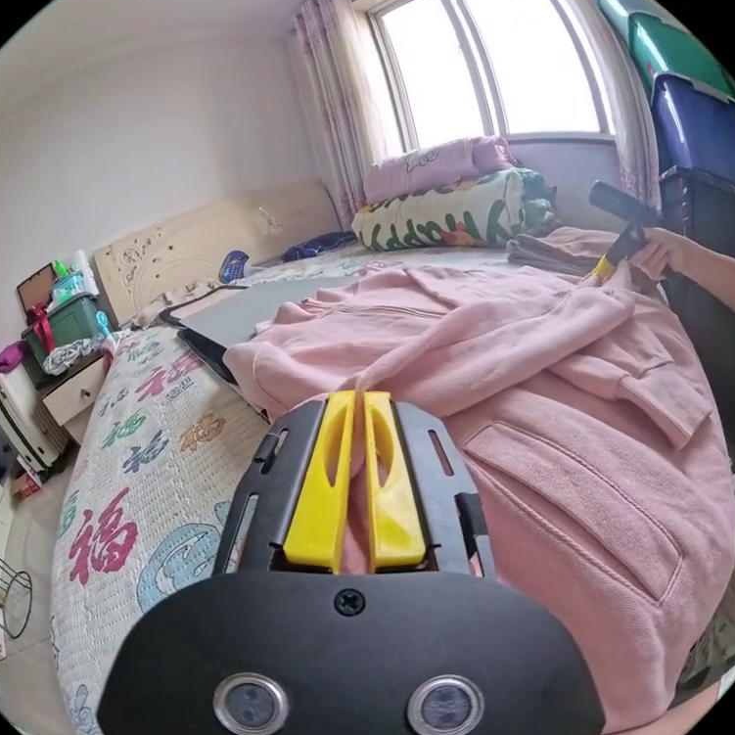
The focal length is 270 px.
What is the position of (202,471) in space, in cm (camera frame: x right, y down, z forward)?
(-20.1, 12.4, 28.1)

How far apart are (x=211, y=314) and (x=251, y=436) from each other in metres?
0.954

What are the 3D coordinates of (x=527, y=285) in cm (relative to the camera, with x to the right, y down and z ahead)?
(32.8, -17.3, 50.0)

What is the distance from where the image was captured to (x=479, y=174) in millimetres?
1124

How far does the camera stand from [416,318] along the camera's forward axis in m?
0.459

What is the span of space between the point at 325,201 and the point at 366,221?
1397mm

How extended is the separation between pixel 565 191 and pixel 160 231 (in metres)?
2.932

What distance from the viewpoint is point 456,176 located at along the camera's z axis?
119.8 centimetres

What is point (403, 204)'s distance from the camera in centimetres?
142.4

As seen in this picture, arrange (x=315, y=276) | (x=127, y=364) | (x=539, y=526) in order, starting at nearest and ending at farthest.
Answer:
(x=539, y=526), (x=127, y=364), (x=315, y=276)

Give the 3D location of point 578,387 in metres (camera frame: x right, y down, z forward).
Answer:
(0.206, 0.015, 0.221)

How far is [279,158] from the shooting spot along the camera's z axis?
223.2 cm

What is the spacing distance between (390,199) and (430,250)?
536 mm

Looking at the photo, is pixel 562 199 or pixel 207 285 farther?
pixel 207 285

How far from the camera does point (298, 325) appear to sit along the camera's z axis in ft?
1.840

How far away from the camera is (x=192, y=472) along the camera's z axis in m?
0.282

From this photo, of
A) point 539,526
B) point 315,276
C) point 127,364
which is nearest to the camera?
point 539,526

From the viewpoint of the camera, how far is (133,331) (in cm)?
145.8

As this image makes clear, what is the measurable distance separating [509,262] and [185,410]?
3.312 feet

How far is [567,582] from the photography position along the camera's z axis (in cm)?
10.1

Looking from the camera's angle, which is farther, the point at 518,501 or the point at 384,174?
the point at 384,174

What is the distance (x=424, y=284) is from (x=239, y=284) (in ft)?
5.237

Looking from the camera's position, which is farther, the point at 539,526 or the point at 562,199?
the point at 562,199
